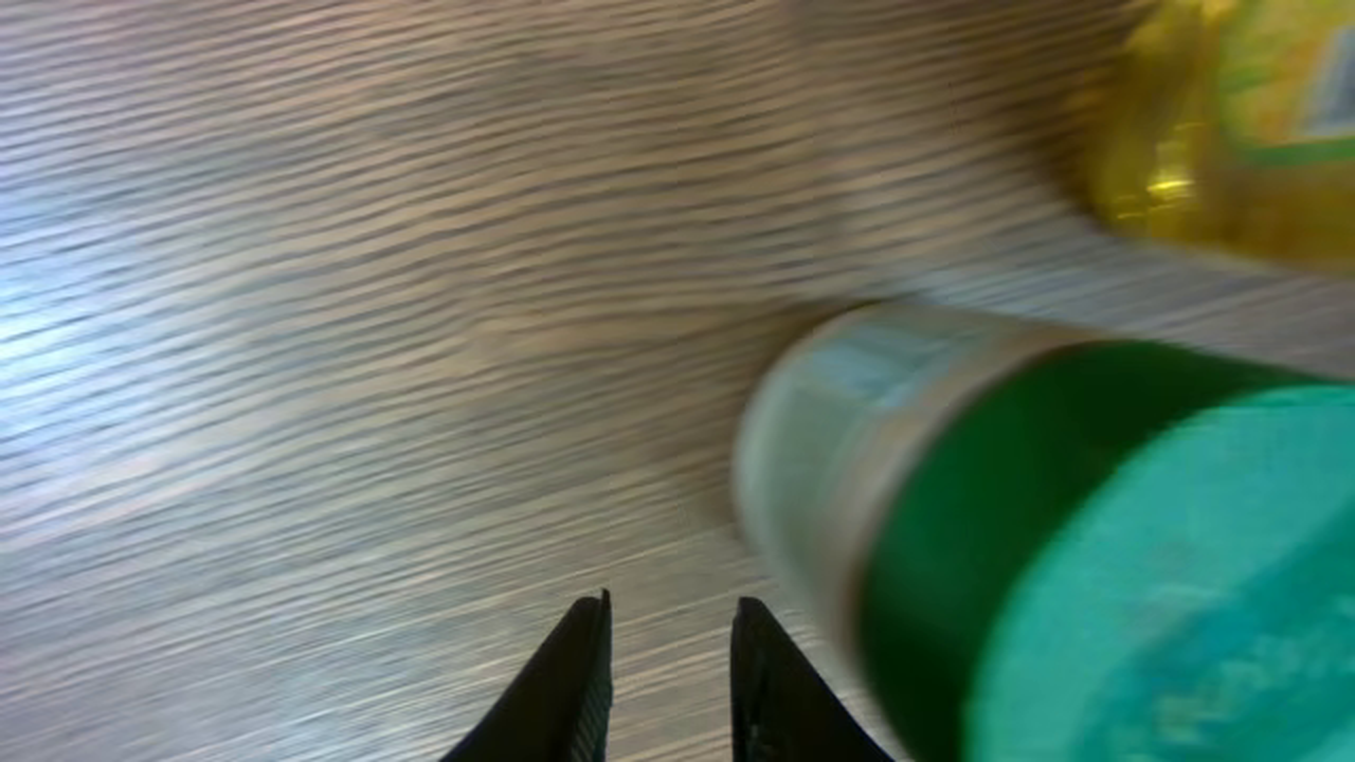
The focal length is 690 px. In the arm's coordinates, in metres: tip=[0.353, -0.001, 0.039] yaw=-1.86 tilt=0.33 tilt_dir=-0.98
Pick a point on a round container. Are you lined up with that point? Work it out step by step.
Round container: at (1046, 498)
Spot straight below the gripper: (619, 504)
Error right in the picture ~ 0.035 m
Error up in the picture ~ 0.026 m
Picture right, in the arm's axes = (cos(yaw), sin(yaw)) = (cos(-1.86), sin(-1.86)) = (-0.285, -0.958)
Picture up, in the arm's axes = (-sin(yaw), cos(yaw)) = (0.958, -0.285)
Move = error right * picture right + error up * picture up = 0.035 * (-0.285, -0.958) + 0.026 * (0.958, -0.285) = (0.015, -0.041) m
Goal = tip + move = (0.353, -0.001) + (0.015, -0.041) = (0.368, -0.042) m
Length of the move = sqrt(0.015**2 + (-0.041)**2) = 0.044 m
Lined up (within 0.02 m)? 0.044 >= 0.02, so no
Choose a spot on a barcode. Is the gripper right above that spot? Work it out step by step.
Barcode: at (1328, 119)
Spot straight below the gripper: (619, 504)
Error right in the picture ~ 0.110 m
Error up in the picture ~ 0.073 m
Picture right, in the arm's axes = (cos(yaw), sin(yaw)) = (cos(-1.86), sin(-1.86)) = (-0.285, -0.958)
Picture up, in the arm's axes = (-sin(yaw), cos(yaw)) = (0.958, -0.285)
Move = error right * picture right + error up * picture up = 0.110 * (-0.285, -0.958) + 0.073 * (0.958, -0.285) = (0.039, -0.126) m
Goal = tip + move = (0.353, -0.001) + (0.039, -0.126) = (0.392, -0.127) m
Length of the move = sqrt(0.039**2 + (-0.126)**2) = 0.132 m
Lined up (within 0.02 m)? 0.132 >= 0.02, so no
